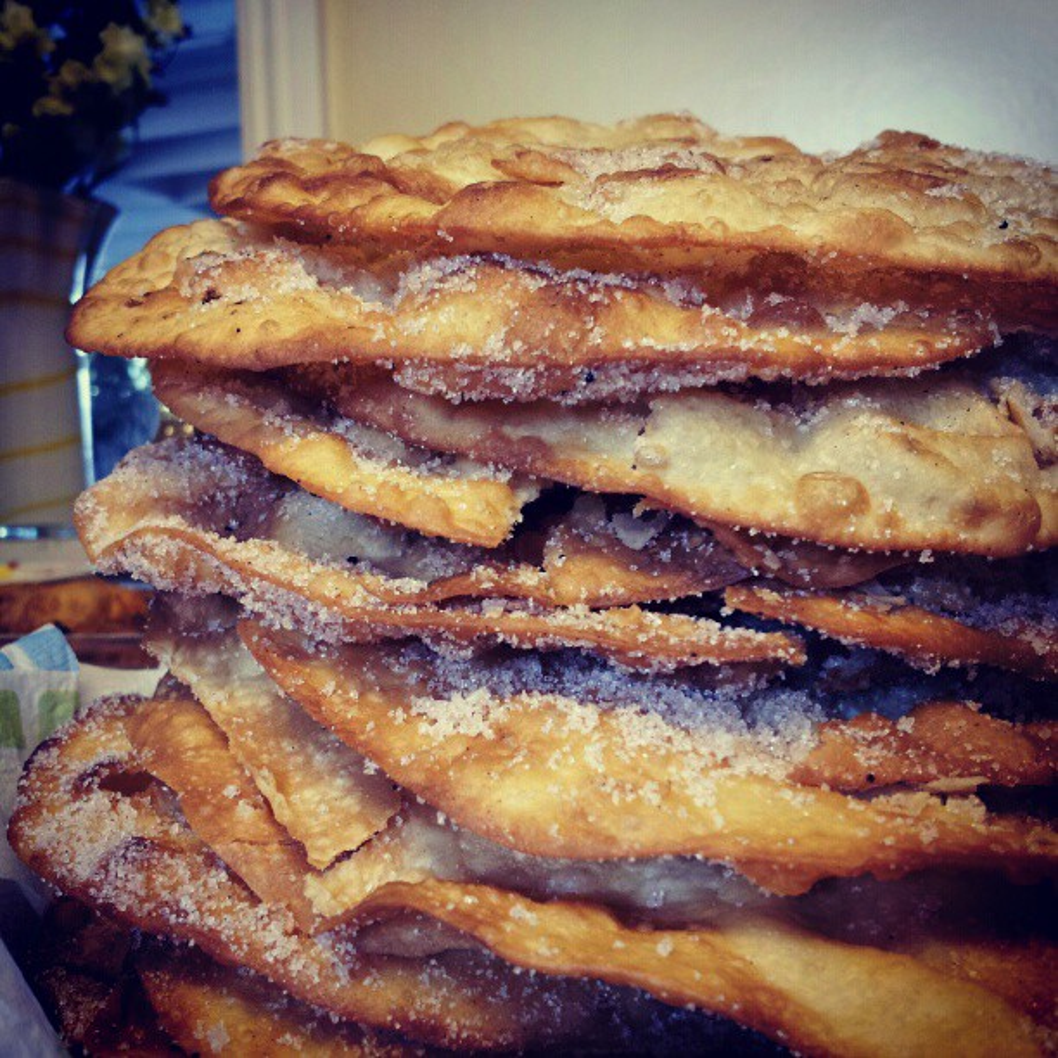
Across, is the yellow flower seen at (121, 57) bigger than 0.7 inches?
yes
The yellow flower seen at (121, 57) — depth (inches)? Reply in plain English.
From the viewpoint of this photo, the yellow flower seen at (121, 57) is 25.5 inches away.
